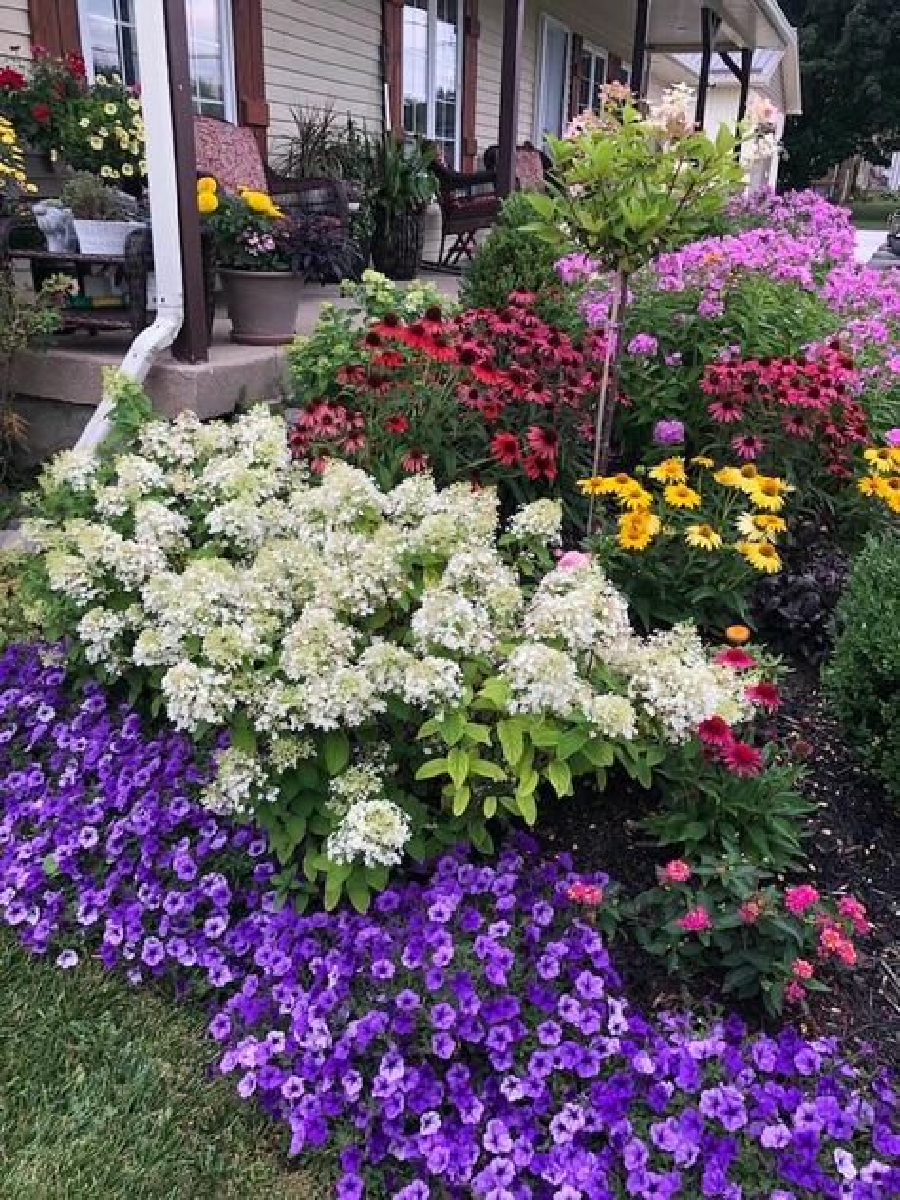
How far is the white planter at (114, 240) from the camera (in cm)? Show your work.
Opposite edges: (74, 224), (146, 227)
Real size ≈ 28.1 cm
Apparent size = sqrt((146 - 74)^2 + (227 - 224)^2) = 72 px
Focal length ≈ 1010 px
Distance from the camera = focal length * real size / apparent size = 1010 * 28.1 / 72 = 394.2 cm
